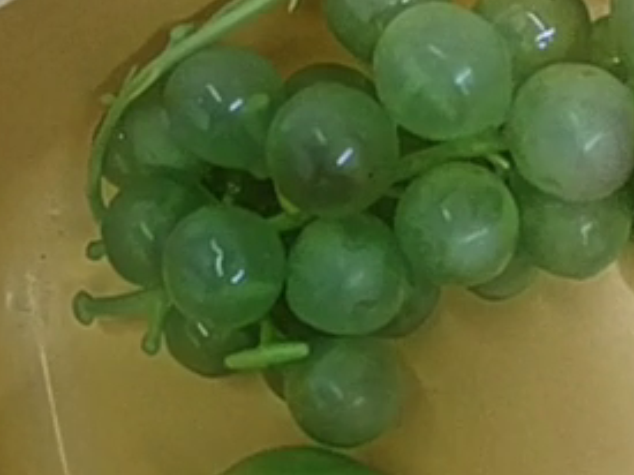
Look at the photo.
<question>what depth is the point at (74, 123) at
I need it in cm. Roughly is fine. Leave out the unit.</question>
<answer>15</answer>
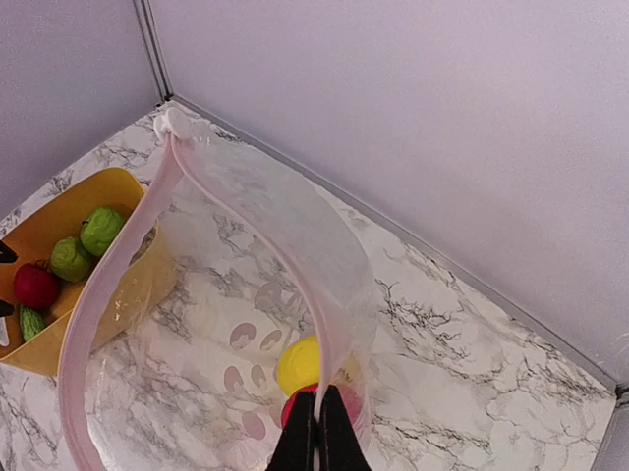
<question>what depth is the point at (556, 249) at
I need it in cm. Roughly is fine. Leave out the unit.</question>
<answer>34</answer>
